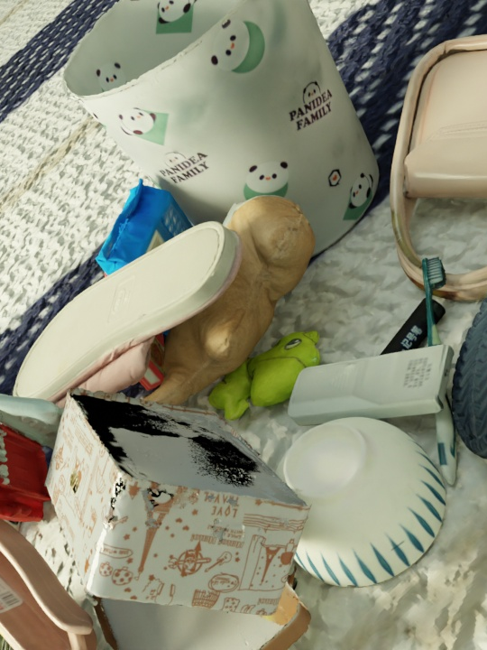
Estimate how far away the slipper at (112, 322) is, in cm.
70.2
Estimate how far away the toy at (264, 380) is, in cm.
69.6
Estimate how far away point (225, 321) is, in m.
0.668
